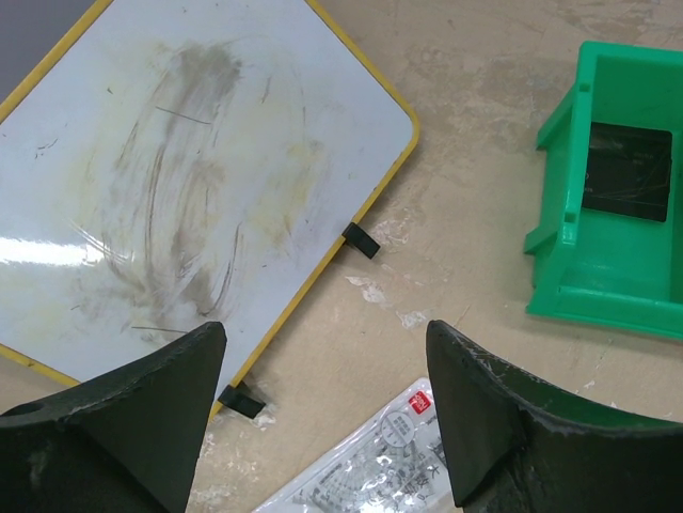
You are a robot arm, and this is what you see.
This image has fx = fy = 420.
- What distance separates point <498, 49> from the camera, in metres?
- About 0.365 m from the camera.
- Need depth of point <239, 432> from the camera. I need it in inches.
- The camera is 12.6 in from point <239, 432>.
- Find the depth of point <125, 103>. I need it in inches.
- Its depth is about 9.8 in.
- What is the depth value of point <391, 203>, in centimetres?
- Around 34.6 cm.
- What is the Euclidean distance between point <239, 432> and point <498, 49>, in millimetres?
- Just about 390 mm.
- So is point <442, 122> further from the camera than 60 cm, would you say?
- nope
